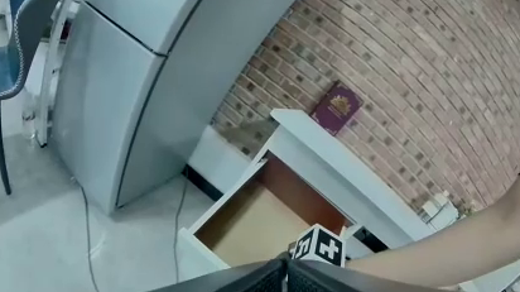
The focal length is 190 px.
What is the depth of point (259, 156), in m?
0.464
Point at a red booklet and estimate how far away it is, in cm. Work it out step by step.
Pixel: (336, 106)
Edge pixels: (323, 96), (349, 119)
Span in pixels = √((349 − 323)² + (119 − 96)²) = 35 px
Actual span ≈ 15.8 cm
Distance = focal length × actual span ÷ span in pixels = 190 × 15.8 ÷ 35 = 85.8 cm
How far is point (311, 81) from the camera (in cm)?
86.7
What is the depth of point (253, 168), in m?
0.458
